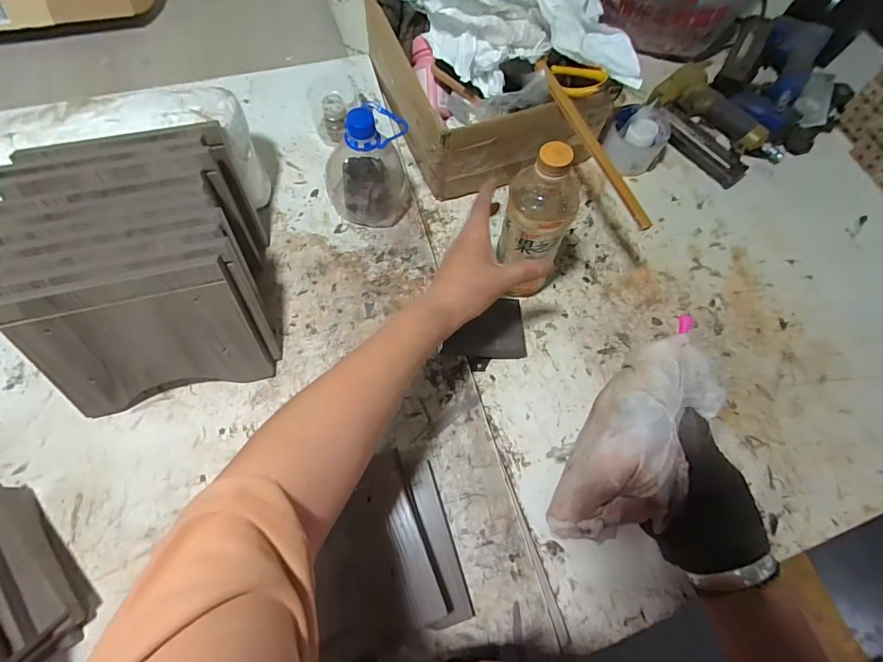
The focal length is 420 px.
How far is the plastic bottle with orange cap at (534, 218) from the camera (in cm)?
45.2
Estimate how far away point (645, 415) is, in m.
0.311
